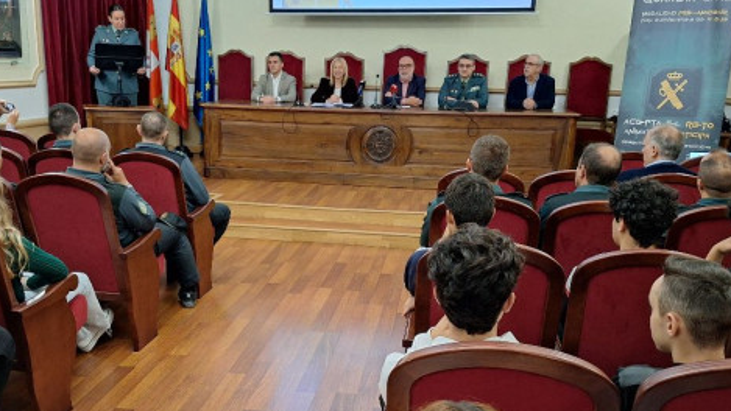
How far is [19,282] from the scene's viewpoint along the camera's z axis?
7.29ft

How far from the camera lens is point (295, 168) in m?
6.79

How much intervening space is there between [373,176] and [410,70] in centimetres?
132

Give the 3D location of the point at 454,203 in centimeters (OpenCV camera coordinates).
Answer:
(28, -1, 213)

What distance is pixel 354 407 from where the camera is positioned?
2.61 m

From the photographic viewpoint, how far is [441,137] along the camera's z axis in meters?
6.59

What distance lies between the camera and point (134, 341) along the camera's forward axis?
3029 mm

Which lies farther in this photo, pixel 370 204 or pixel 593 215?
pixel 370 204

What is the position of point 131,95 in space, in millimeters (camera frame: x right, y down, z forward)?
(-2684, -1260, 7381)

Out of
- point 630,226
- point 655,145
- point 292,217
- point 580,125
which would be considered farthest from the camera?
point 580,125

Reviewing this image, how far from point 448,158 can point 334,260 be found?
2387mm

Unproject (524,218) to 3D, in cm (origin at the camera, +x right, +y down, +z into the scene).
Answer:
(62, 5, 259)

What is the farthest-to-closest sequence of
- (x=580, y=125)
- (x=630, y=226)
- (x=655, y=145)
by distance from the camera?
1. (x=580, y=125)
2. (x=655, y=145)
3. (x=630, y=226)

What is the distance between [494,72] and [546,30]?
73 centimetres

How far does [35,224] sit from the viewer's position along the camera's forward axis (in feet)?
9.36

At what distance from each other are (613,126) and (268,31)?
14.1 feet

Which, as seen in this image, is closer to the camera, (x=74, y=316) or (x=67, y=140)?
(x=74, y=316)

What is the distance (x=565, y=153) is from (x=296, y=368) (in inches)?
174

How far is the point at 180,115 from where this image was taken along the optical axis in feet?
25.6

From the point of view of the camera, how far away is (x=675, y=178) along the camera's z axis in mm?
3361

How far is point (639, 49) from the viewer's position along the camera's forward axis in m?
6.32

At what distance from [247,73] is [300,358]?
19.3ft

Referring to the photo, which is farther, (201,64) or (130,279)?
(201,64)
